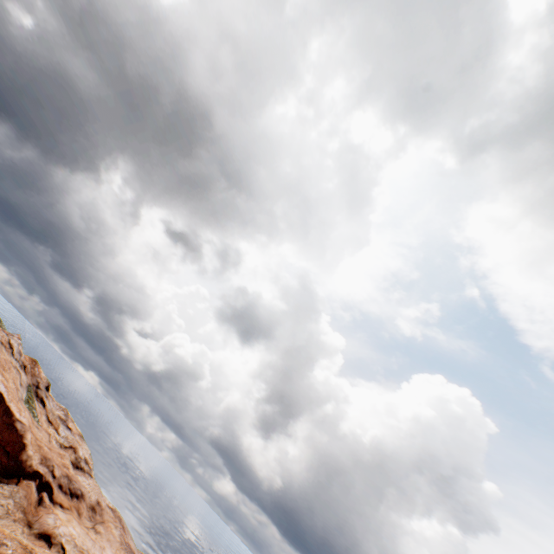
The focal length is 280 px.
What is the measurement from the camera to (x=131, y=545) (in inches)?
1547

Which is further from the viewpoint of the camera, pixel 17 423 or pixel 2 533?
pixel 17 423

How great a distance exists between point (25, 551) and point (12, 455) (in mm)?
9944

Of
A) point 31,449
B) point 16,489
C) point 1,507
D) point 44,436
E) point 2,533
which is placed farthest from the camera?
point 44,436

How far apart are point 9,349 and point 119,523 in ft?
95.9

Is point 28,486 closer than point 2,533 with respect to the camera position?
No

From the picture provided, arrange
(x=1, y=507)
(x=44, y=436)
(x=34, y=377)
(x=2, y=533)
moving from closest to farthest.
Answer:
(x=2, y=533)
(x=1, y=507)
(x=44, y=436)
(x=34, y=377)

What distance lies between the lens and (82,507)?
115 feet

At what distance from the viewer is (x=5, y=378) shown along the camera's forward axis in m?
32.5

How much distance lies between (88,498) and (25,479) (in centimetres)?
1023

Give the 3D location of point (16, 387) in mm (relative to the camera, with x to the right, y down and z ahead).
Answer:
(-34684, 14667, 36812)

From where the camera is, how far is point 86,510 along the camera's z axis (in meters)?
35.6

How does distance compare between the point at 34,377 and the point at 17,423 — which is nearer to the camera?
the point at 17,423

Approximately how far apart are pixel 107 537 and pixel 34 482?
43.3 feet

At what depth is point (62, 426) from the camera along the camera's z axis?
151ft

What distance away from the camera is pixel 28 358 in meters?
44.3

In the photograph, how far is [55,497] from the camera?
1267 inches

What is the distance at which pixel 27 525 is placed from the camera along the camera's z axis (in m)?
27.7

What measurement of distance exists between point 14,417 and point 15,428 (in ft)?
3.84

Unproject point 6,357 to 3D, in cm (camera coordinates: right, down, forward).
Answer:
(-3696, 1094, 3784)

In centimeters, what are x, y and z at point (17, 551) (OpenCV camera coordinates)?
(-2150, 2279, 2297)

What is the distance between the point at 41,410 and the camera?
1686 inches

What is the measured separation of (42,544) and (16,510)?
14.0 ft
